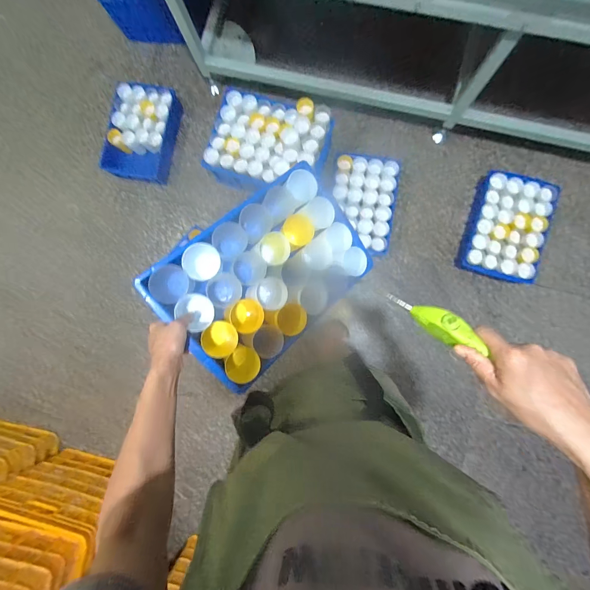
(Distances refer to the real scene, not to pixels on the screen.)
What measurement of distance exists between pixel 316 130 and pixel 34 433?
1621 millimetres

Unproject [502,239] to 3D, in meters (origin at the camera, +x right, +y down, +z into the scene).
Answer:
(0.797, -0.215, 1.130)

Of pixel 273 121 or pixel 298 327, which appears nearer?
pixel 298 327

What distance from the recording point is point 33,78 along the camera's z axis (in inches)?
52.30

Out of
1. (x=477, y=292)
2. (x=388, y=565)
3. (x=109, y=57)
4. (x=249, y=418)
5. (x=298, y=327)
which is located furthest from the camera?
(x=109, y=57)

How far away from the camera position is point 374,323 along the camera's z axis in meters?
1.297

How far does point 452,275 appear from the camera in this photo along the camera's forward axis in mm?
1217

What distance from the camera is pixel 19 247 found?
4.528 feet

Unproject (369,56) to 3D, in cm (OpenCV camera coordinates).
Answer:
(31.9, -101.8, 125.5)

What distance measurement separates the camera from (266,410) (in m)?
0.455

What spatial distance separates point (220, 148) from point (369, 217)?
2.117 feet

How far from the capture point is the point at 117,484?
1.080 ft

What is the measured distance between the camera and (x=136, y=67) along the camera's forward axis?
1329 millimetres

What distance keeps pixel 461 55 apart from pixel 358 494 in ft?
5.013

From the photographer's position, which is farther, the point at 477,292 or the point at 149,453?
the point at 477,292

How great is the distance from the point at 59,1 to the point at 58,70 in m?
0.300

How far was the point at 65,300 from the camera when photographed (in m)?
1.354

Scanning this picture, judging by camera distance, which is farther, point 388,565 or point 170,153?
point 170,153

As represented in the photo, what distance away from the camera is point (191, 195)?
1.343 m

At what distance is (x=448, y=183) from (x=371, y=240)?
43.1 centimetres

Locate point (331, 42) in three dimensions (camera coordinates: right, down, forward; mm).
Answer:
(155, -1084, 1261)

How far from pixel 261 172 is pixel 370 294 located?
0.676 m

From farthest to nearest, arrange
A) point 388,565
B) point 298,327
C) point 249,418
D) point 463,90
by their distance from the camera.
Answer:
point 463,90 > point 298,327 > point 249,418 > point 388,565
